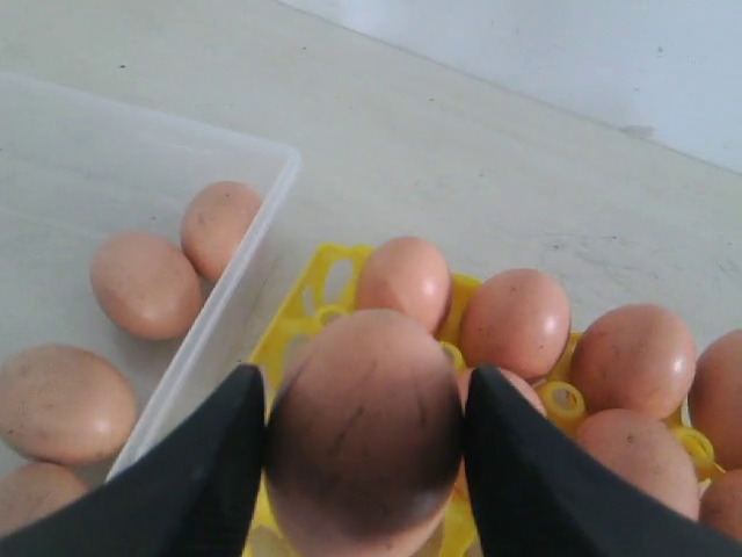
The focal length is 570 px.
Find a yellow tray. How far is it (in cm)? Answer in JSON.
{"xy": [307, 306], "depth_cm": 25.4}
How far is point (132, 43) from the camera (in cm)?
44.8
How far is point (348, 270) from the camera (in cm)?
27.2
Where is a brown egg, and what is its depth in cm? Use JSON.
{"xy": [364, 443], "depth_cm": 9.9}
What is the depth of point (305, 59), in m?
0.455
